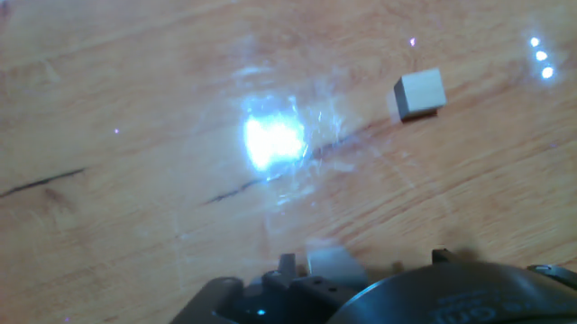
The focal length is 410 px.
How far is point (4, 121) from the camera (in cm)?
35.5
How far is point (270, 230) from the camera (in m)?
0.348
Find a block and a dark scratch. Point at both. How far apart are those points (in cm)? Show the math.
Block: pixel (419, 90), depth ≈ 32.4 cm
Dark scratch: pixel (70, 174), depth ≈ 35.2 cm
Offset across the image ≈ 29.9 cm
Depth offset = 35.2 − 32.4 = 2.8 cm
Total distance = √(offset across the image² + depth offset²) = √(29.9² + 2.8²) = 30.0 cm
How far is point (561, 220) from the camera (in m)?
0.346
